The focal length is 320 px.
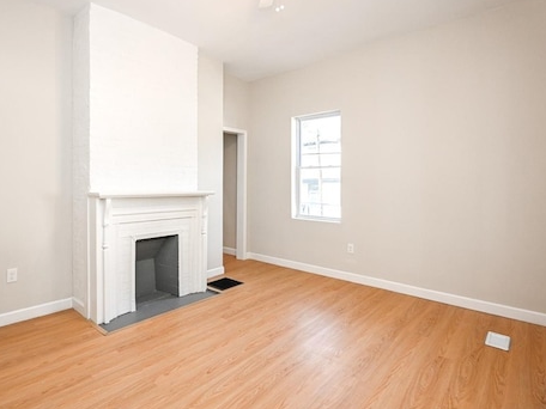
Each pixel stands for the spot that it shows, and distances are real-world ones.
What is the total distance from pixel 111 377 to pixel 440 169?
139 inches

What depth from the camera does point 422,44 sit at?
3634 millimetres

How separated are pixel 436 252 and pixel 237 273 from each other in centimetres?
242

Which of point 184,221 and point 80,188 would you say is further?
point 184,221

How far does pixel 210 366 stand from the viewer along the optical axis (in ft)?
7.20

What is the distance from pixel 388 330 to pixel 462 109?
2.29 metres

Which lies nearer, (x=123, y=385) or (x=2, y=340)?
(x=123, y=385)

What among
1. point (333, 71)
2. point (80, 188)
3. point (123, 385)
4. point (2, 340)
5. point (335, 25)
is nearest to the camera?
point (123, 385)

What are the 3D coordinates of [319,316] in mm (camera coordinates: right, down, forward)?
(414, 1060, 3122)

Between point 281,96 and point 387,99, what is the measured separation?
1568 mm

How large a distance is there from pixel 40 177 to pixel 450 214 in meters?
4.10

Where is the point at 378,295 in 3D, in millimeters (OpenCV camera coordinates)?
(1150, 1019, 3746)

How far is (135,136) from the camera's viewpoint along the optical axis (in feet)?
10.5

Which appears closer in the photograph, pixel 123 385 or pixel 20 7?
pixel 123 385

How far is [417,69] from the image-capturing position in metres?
3.68

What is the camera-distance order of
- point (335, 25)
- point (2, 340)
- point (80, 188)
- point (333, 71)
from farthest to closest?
point (333, 71)
point (335, 25)
point (80, 188)
point (2, 340)

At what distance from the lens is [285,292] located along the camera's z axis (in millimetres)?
3759

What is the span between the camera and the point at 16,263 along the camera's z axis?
2648 millimetres

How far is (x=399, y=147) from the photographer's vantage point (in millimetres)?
3835

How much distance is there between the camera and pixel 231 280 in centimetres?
413

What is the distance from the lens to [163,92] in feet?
11.3

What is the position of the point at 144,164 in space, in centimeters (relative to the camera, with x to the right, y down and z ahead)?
(-139, -43, 328)

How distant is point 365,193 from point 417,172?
0.62 metres
